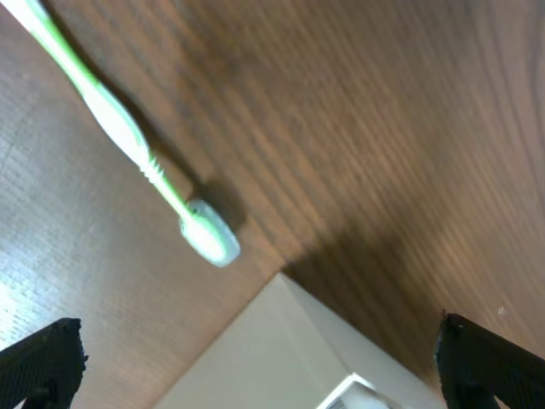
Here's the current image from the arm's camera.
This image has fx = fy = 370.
viewer distance to the surface at <16, 385>	2.6 inches
the surface at <273, 190> depth from viewpoint	8.7 inches
distance the surface at <273, 190> to the surface at <235, 125>	1.8 inches
